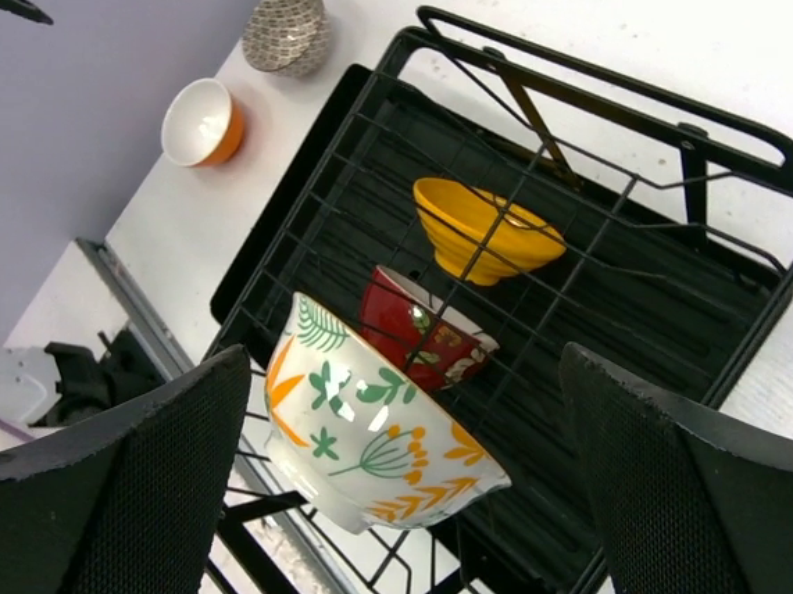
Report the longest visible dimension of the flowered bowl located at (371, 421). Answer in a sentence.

It measures roughly 9.0 cm.

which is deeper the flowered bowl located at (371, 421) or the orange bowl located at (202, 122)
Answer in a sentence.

My answer is the orange bowl.

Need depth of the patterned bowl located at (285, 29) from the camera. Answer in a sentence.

It's roughly 66.8 cm from the lens.

